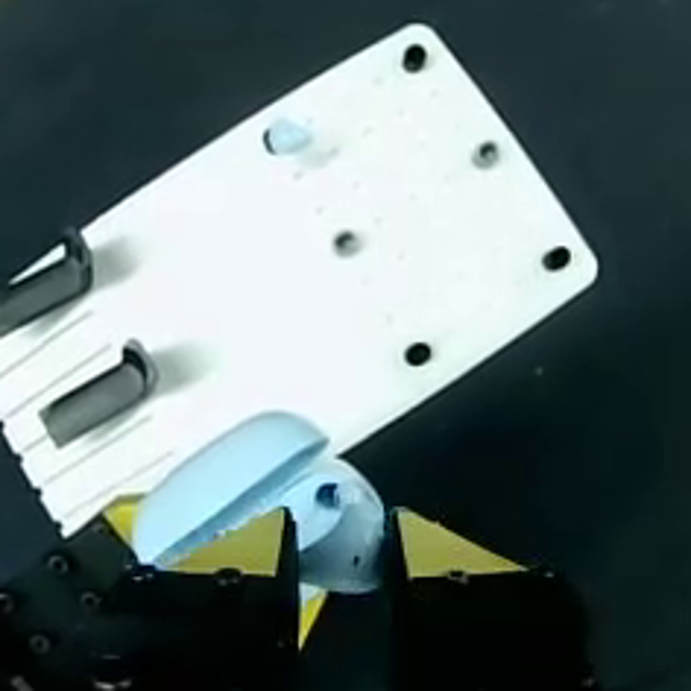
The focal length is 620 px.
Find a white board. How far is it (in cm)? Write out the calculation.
Position in the image: (282, 279)
Endpoints: (181, 165), (358, 441)
Apparent size = sqrt((358 - 181)^2 + (441 - 165)^2) = 328 px
True size ≈ 15.8 cm
Distance = focal length * true size / apparent size = 620 * 15.8 / 328 = 29.9 cm
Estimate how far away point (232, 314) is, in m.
0.286
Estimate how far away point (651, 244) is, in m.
0.293
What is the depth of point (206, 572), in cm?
8.7
